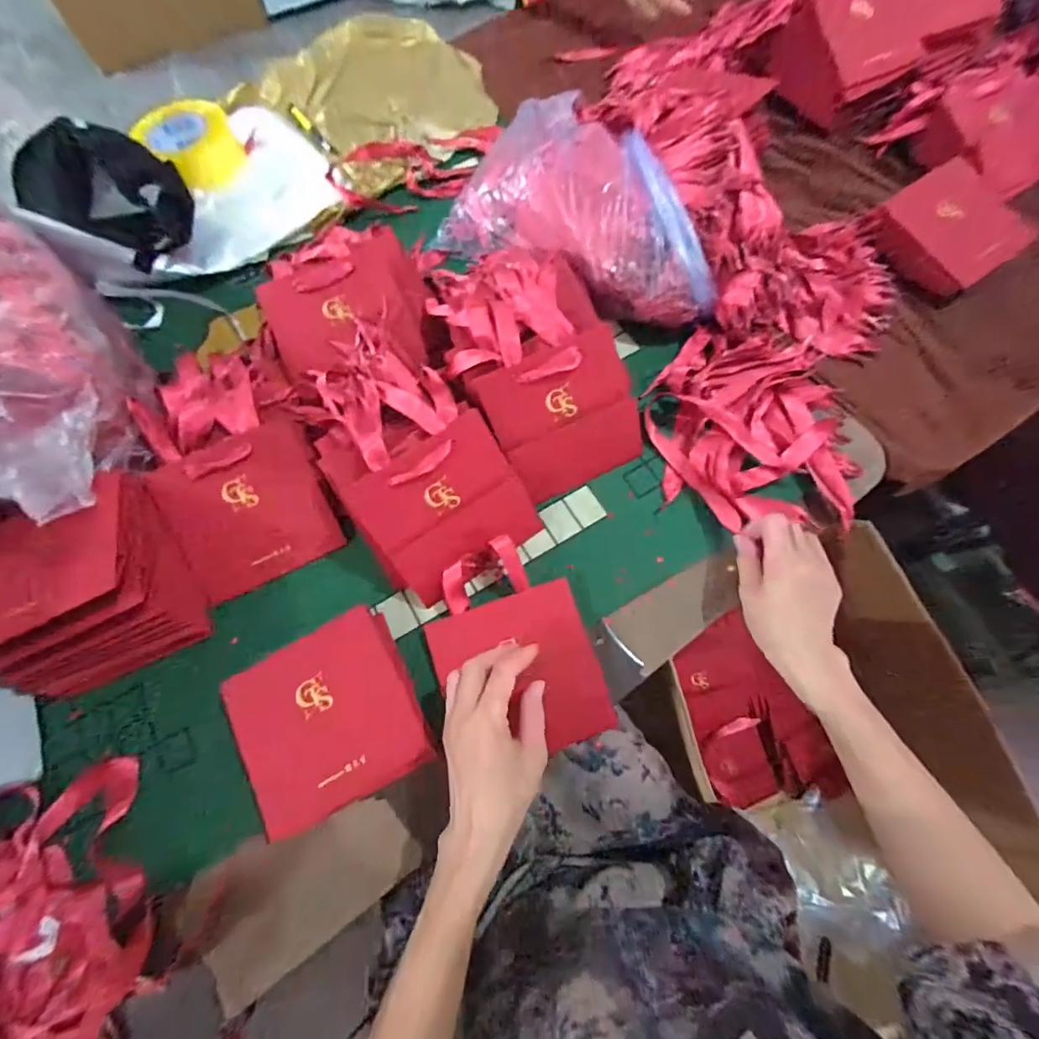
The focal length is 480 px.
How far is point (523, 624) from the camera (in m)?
0.410
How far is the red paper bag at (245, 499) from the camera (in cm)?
47.2
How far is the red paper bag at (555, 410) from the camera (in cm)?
47.2
